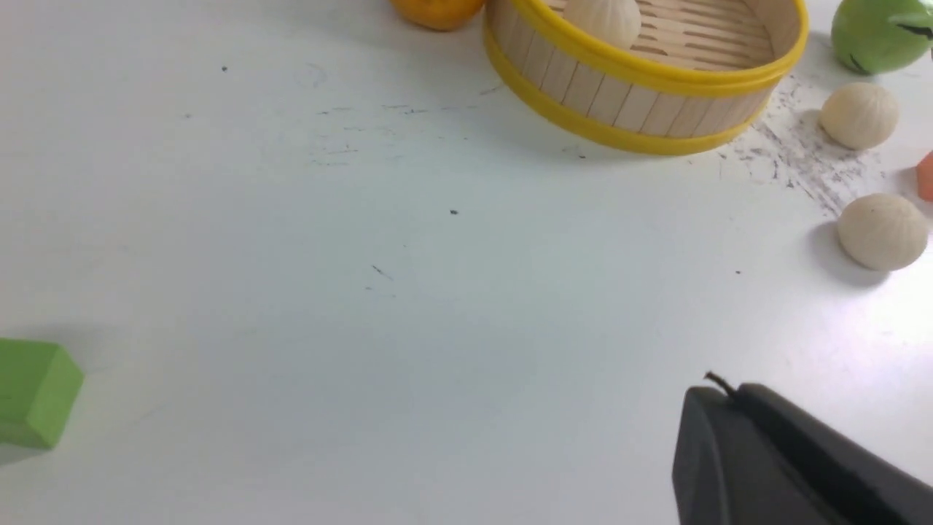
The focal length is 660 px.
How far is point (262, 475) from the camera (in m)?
0.287
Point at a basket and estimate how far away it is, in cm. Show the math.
Position in the image: (665, 97)
Edge pixels: (501, 77), (781, 77)
Apparent span = 781 - 501 = 280 px
Physical span: about 18.0 cm
Depth = focal length * physical span / apparent span = 660 * 18.0 / 280 = 42.4 cm
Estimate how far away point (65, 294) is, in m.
0.318
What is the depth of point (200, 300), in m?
0.329
